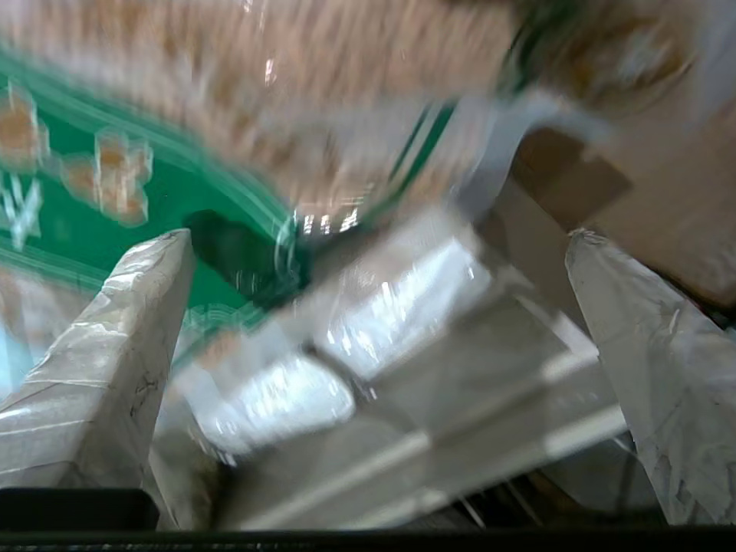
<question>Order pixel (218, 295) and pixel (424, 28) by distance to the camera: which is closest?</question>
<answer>Going with pixel (424, 28).</answer>
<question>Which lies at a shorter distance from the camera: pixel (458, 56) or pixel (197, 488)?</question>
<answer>Should be pixel (458, 56).</answer>
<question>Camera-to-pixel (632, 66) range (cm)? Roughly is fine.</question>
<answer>The depth is 8 centimetres.</answer>
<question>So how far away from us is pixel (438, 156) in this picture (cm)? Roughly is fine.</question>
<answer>10 centimetres, roughly.</answer>
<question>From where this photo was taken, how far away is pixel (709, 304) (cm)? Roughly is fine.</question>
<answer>Approximately 85 centimetres.</answer>
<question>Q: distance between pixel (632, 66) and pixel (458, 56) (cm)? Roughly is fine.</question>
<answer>Roughly 3 centimetres in a straight line.</answer>
